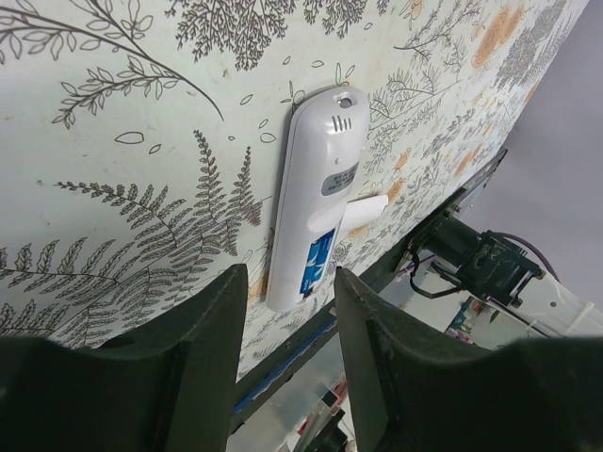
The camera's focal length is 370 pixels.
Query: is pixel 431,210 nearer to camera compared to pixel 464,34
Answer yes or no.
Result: No
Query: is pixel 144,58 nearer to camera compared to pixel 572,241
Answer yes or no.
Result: Yes
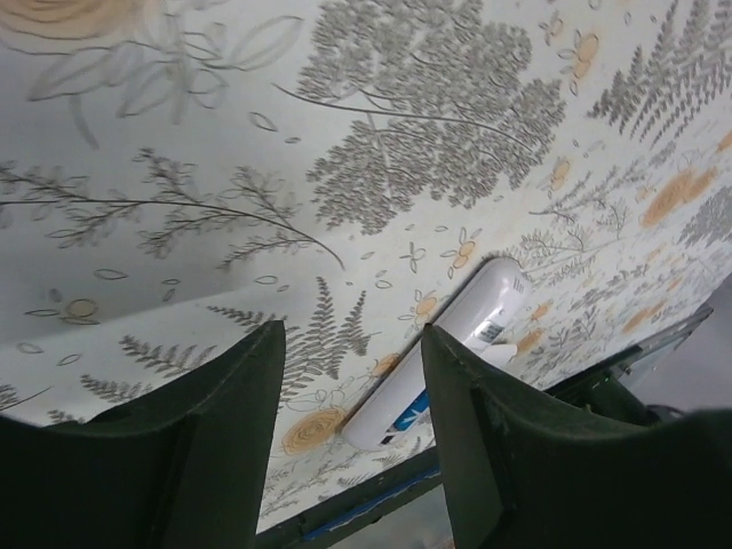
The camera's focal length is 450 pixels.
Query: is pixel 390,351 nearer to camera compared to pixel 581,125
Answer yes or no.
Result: No
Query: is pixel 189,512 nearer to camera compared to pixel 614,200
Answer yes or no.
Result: Yes
